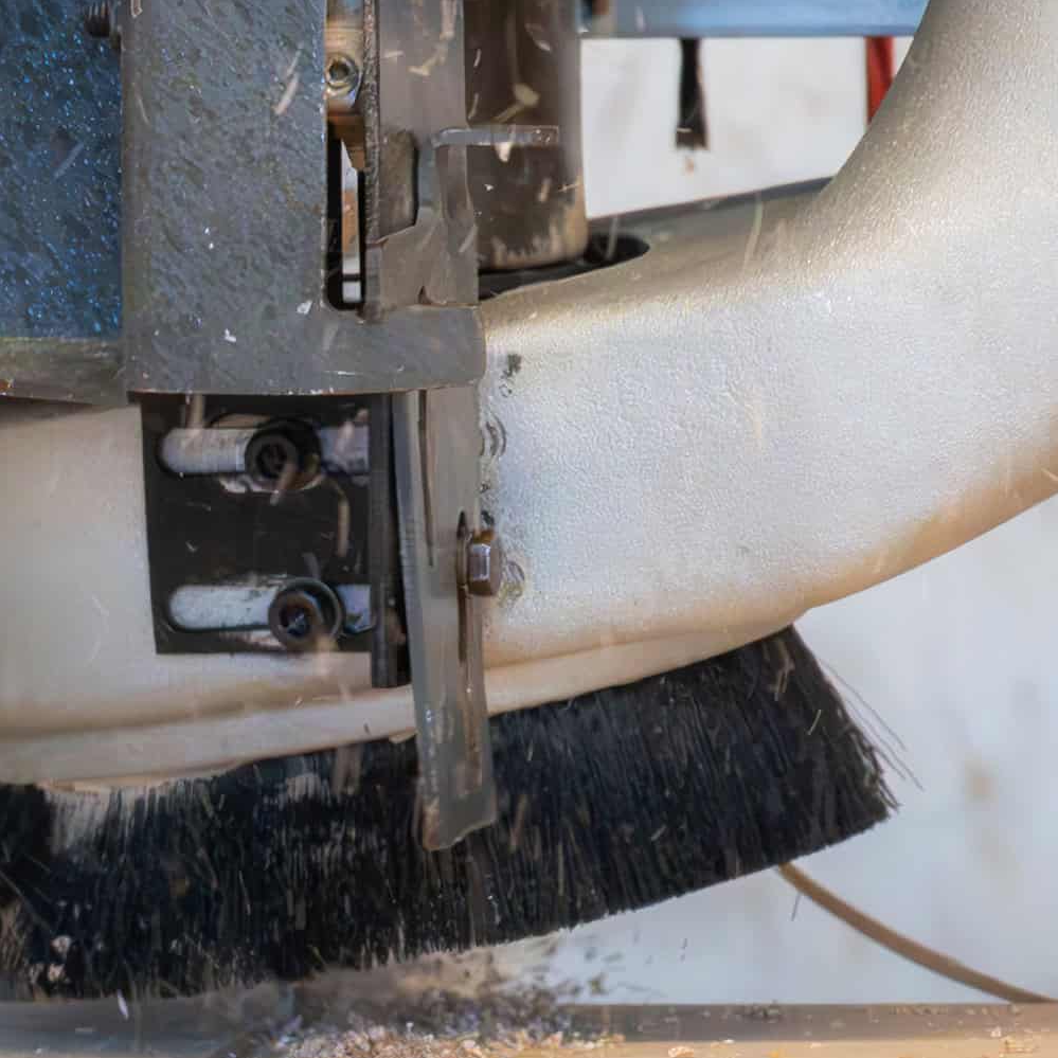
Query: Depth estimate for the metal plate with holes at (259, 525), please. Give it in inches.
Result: Around 35.4 inches.
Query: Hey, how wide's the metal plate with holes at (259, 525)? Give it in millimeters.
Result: Something like 61 millimeters.
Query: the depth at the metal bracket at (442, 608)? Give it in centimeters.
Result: Roughly 87.4 centimeters.
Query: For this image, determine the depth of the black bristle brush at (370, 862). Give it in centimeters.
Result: It's 93.3 centimeters away.
